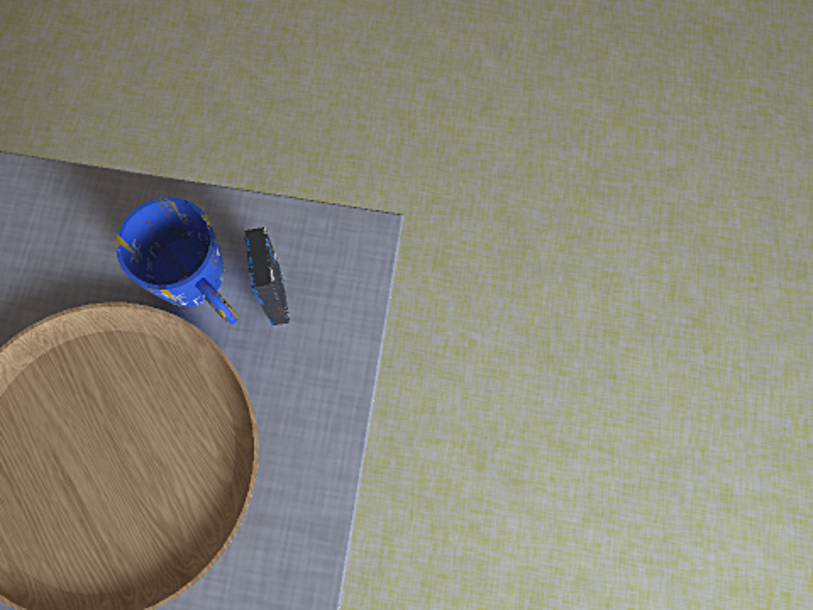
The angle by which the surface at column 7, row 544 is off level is 2°.
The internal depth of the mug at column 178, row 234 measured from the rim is 67 mm.
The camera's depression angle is 75°.
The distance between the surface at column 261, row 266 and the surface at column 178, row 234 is 143 mm.
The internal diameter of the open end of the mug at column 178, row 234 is 68 mm.
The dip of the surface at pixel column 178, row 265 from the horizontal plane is 0°.
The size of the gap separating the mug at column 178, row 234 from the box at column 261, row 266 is 22 mm.
